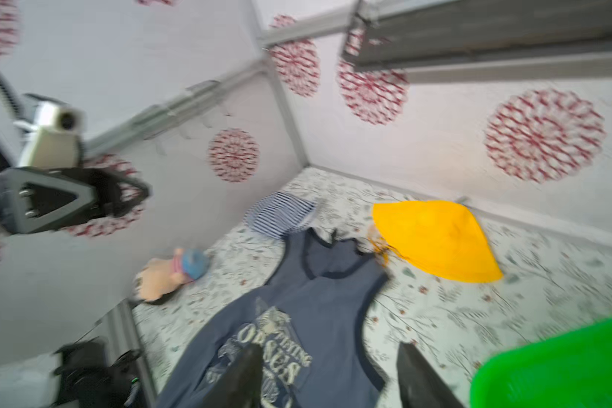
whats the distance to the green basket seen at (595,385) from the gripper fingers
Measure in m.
0.428 m
